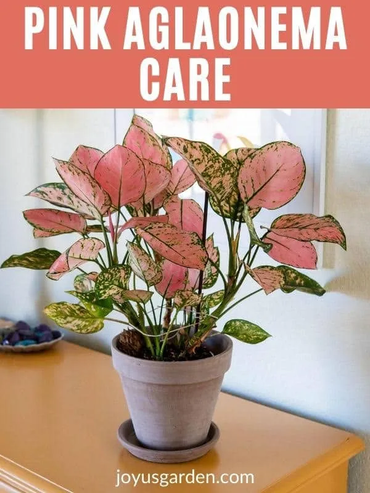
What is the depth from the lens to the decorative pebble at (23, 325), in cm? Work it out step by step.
Edge pixels: (14, 326), (30, 327)
Real size across the view ≈ 3.6 cm
Size in the image = √((30 − 14)² + (327 − 326)²) = 16 px
Focal length ≈ 640 px
Distance from the camera = focal length × real size ÷ size in the image = 640 × 3.6 ÷ 16 = 144.0 cm
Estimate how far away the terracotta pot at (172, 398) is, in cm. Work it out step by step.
Edge pixels: (112, 361), (231, 361)
Real size across the view ≈ 16.2 cm
Size in the image = 231 − 112 = 119 px
Distance from the camera = focal length × real size ÷ size in the image = 640 × 16.2 ÷ 119 = 87.1 cm
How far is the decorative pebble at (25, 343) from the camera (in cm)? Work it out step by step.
Edge pixels: (14, 345), (36, 343)
Real size across the view ≈ 4.7 cm
Size in the image = √((36 − 14)² + (345 − 343)²) = 22 px
Distance from the camera = focal length × real size ÷ size in the image = 640 × 4.7 ÷ 22 = 136.7 cm
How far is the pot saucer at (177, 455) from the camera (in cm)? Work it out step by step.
Edge pixels: (117, 436), (218, 440)
Real size across the view ≈ 13.9 cm
Size in the image = √((218 − 117)² + (440 − 436)²) = 101 px
Distance from the camera = focal length × real size ÷ size in the image = 640 × 13.9 ÷ 101 = 88.1 cm
